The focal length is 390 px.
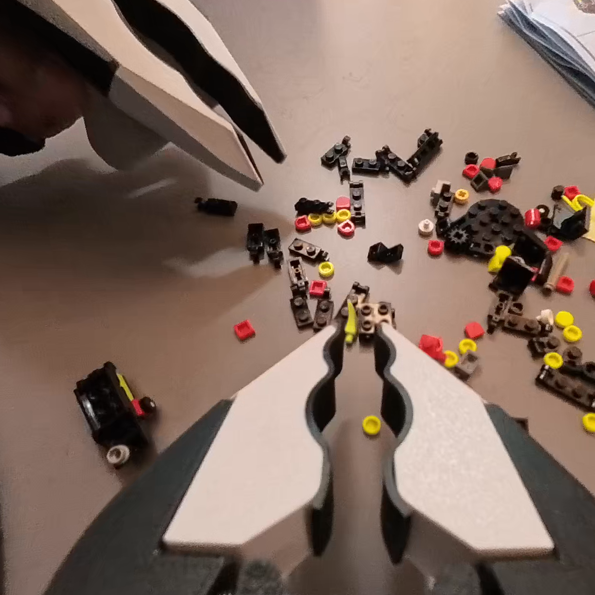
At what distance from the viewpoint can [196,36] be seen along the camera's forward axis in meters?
0.20

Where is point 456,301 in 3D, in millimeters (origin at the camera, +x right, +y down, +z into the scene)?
(81, 3, 189)

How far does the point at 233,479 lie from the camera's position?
7.3cm

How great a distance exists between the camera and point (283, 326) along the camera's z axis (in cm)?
19.7

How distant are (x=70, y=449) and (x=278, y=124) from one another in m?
0.22

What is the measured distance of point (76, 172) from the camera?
0.28 m

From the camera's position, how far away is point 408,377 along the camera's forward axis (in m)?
0.10

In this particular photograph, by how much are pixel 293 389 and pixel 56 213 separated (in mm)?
220

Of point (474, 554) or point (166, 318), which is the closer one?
point (474, 554)

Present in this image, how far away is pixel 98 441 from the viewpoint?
172mm

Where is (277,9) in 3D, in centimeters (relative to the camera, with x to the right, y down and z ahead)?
(-0.9, -21.3, 34.5)

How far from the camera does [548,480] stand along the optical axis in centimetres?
6.3

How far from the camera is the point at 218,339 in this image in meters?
0.20

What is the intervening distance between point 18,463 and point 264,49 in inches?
11.73

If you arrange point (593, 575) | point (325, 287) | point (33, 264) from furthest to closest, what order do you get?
point (33, 264)
point (325, 287)
point (593, 575)

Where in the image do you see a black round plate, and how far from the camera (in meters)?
(489, 221), 0.206 meters

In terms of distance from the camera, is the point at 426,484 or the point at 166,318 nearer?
the point at 426,484

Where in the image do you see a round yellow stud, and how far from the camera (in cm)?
(370, 425), 16.3 cm

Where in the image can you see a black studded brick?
(378, 313)

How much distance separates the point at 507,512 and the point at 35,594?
18.2 cm
